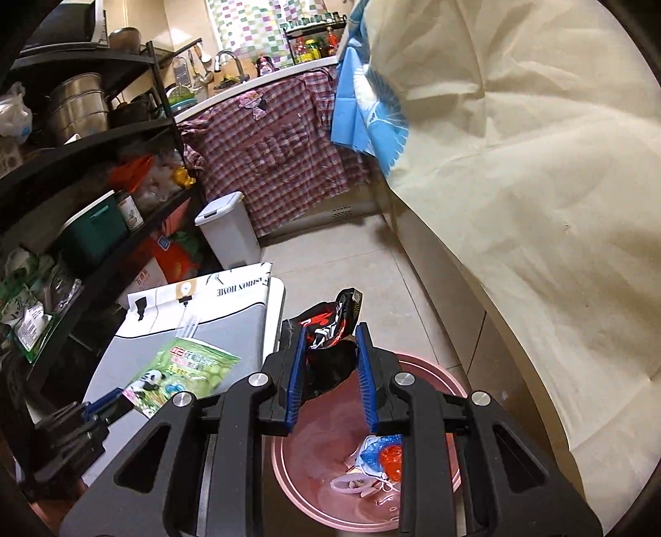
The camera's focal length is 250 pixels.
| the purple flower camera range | Not visible. |
| more distant of the surface at (x=479, y=343) / the surface at (x=403, y=264) | The surface at (x=403, y=264). |
| camera-to-surface at (x=175, y=288) distance | 50.6 cm. |
| distance camera to the pink basin | 32.8 cm. |
